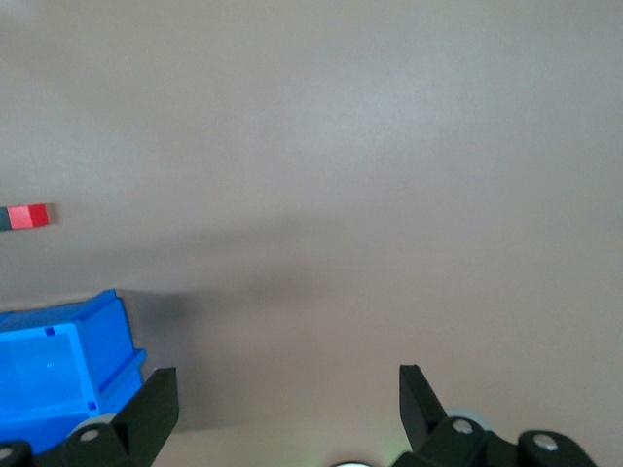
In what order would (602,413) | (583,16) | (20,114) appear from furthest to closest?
1. (602,413)
2. (20,114)
3. (583,16)

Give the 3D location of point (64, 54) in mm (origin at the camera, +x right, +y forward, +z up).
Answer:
(-383, 573, 277)

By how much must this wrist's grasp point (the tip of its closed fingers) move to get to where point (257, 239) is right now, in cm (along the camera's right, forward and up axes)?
(-8.2, 45.8, 5.2)

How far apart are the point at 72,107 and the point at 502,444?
2.295ft

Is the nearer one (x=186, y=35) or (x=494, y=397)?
(x=186, y=35)

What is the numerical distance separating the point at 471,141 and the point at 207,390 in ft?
2.031

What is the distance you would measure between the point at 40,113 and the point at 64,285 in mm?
286

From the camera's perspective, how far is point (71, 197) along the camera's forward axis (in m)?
0.617

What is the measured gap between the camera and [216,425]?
0.694 metres

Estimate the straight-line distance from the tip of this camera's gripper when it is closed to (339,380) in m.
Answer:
0.546

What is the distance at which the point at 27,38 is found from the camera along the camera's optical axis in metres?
0.570

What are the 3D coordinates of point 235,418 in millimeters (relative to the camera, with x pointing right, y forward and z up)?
(-145, 690, -339)

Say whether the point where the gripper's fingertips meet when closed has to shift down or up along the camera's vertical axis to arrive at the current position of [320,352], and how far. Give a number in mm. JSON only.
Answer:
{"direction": "down", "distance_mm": 146}

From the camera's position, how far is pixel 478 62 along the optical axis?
558 millimetres

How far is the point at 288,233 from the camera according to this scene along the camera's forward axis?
0.618 metres

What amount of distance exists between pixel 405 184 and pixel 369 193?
0.058 m

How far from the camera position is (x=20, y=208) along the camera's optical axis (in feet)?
1.905

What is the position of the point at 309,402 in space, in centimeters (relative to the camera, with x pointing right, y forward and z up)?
(-0.9, 67.9, -30.3)

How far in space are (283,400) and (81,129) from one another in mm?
570

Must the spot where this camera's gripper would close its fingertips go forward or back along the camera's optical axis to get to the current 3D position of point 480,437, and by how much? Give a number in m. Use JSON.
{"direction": "back", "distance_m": 0.064}

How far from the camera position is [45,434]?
660 mm

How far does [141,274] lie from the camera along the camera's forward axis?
0.640m

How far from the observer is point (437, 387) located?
66.6 cm

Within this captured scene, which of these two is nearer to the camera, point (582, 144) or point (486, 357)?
point (582, 144)

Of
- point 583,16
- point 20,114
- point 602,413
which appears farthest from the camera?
point 602,413

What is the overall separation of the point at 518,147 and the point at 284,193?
14.63 inches

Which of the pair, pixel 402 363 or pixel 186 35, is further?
pixel 402 363
